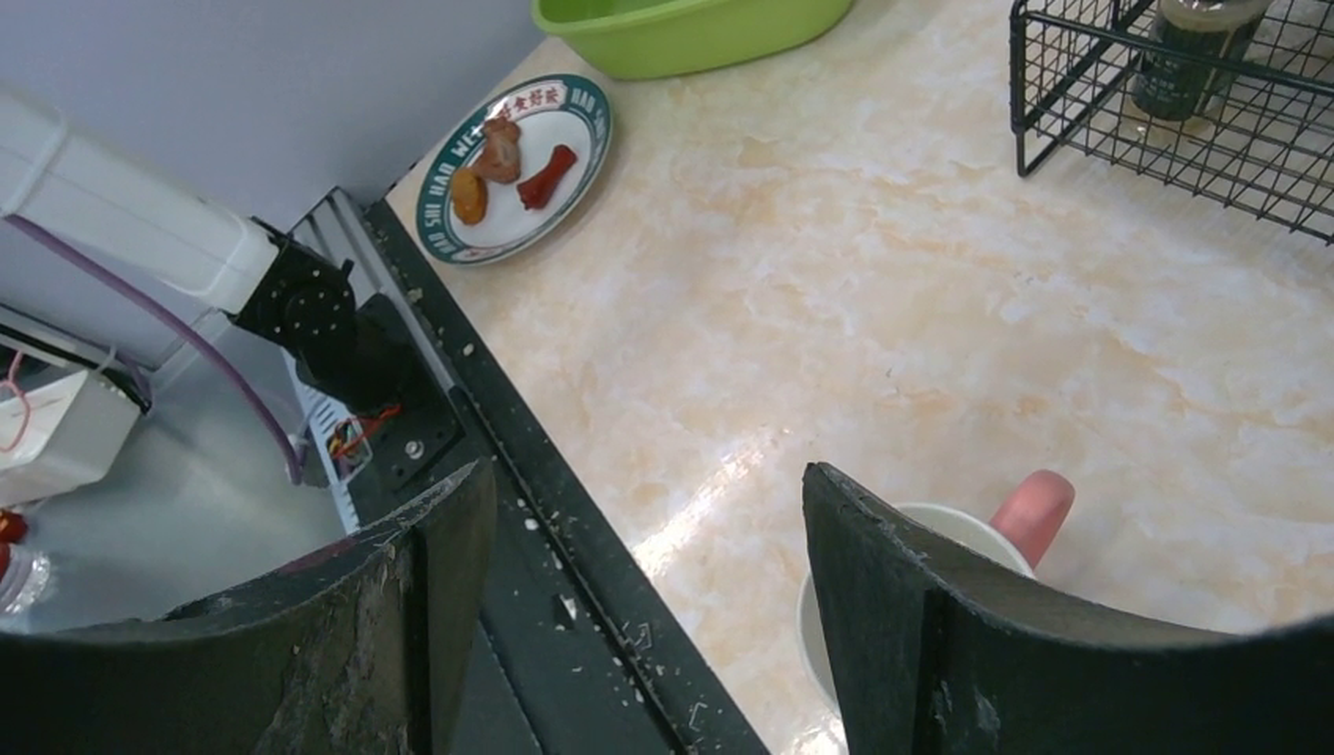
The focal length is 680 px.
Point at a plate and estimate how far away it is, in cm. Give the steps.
Position in the image: (557, 106)
Edges: (430, 252), (596, 86)
Apparent span = √((596 − 430)² + (252 − 86)²) = 235 px
True span ≈ 19.9 cm
Distance = focal length × true span ÷ apparent span = 680 × 19.9 ÷ 235 = 57.6 cm
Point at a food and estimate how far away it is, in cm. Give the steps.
Position in the image: (540, 187)
Edges: (524, 204), (573, 153)
Apparent span = √((573 − 524)² + (204 − 153)²) = 71 px
True span ≈ 6.0 cm
Distance = focal length × true span ÷ apparent span = 680 × 6.0 ÷ 71 = 57.5 cm
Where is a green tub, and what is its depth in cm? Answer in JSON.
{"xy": [641, 38], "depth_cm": 50.9}
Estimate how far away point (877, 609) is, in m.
0.099
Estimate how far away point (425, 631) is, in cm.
10.2
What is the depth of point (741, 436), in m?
0.399
